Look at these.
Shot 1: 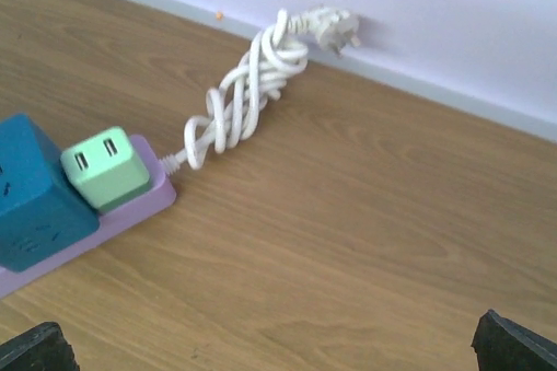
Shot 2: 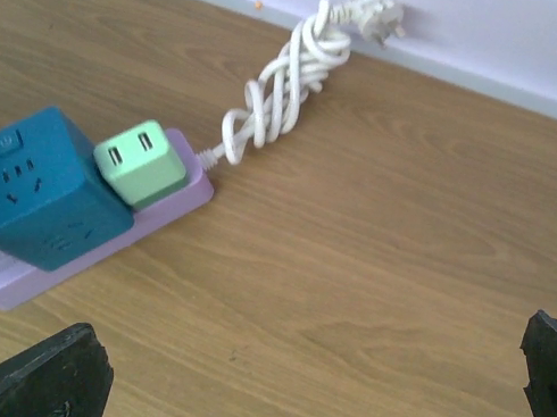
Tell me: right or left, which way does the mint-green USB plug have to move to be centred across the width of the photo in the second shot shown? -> right
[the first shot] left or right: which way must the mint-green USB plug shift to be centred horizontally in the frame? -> right
